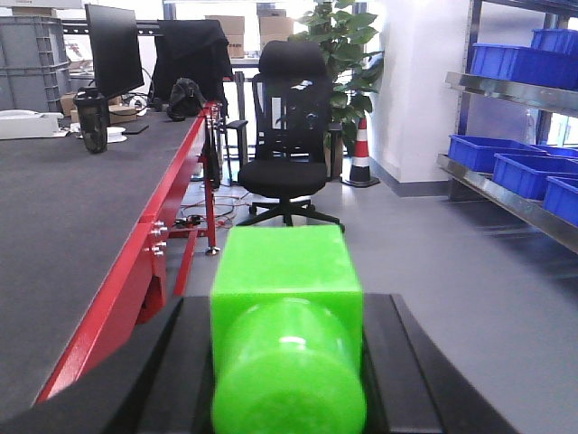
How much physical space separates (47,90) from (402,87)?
7.124ft

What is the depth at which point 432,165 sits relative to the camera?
10.302 feet

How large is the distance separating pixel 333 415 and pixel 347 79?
11.577ft

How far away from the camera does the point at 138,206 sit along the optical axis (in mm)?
1046

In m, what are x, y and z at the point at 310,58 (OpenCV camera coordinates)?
(0.188, -0.831, 2.654)

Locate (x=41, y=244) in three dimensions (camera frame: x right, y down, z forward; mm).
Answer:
(-440, 86, 832)

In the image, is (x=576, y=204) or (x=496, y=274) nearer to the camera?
(x=576, y=204)

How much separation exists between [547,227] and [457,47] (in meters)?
1.36

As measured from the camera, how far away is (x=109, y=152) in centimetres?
155.5

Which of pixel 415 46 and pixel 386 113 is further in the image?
pixel 386 113

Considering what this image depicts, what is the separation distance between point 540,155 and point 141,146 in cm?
220.6

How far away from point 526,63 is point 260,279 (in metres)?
2.61

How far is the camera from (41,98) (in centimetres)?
203.1

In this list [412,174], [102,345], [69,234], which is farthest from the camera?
[412,174]

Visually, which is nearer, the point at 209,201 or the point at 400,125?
the point at 209,201

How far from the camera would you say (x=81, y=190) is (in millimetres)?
1175

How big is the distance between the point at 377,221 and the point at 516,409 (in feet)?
4.97

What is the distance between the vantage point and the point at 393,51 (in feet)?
10.46

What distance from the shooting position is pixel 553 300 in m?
1.99

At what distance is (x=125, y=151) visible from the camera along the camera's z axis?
60.93 inches

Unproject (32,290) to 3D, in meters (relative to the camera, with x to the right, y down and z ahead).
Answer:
(-0.376, 0.142, 0.689)

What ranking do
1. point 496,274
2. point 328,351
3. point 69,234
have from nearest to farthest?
point 328,351 → point 69,234 → point 496,274

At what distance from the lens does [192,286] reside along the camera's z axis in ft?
6.97
